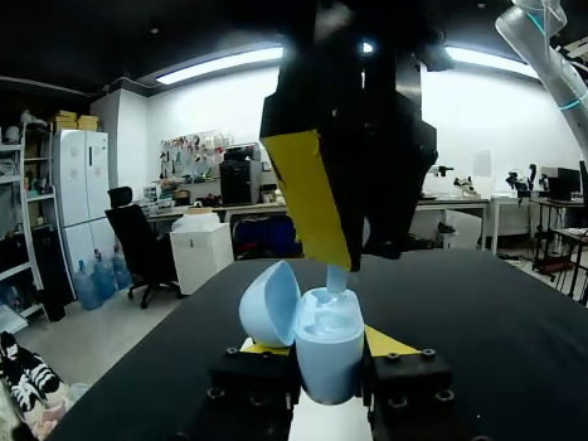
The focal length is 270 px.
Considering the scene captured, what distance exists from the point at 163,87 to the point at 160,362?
4190 mm

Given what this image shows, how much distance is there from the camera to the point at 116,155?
289.5cm

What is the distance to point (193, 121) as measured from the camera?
10.829 feet

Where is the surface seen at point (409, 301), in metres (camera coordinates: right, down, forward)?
(0.185, 0.133, 0.388)

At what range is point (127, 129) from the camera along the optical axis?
307.0cm

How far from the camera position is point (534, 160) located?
2.421 metres

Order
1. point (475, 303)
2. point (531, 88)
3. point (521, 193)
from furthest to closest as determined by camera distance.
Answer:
1. point (531, 88)
2. point (521, 193)
3. point (475, 303)

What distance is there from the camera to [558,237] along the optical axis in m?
2.077

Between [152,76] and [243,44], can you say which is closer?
[243,44]

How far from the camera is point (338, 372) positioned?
0.279 ft

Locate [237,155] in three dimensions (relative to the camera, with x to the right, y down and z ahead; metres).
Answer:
(-0.630, -0.703, 2.807)

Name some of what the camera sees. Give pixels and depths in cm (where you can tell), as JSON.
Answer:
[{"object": "small earbud", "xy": [338, 279]}, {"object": "earbud case", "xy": [329, 344], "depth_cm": 8.2}]

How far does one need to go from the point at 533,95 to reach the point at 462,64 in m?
1.233

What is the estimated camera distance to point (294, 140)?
62 mm

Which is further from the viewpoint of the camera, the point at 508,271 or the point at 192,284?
the point at 192,284

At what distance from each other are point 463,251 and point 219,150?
3118 millimetres

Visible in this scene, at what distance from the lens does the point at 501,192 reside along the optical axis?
2392 mm

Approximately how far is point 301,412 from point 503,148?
12.100 ft
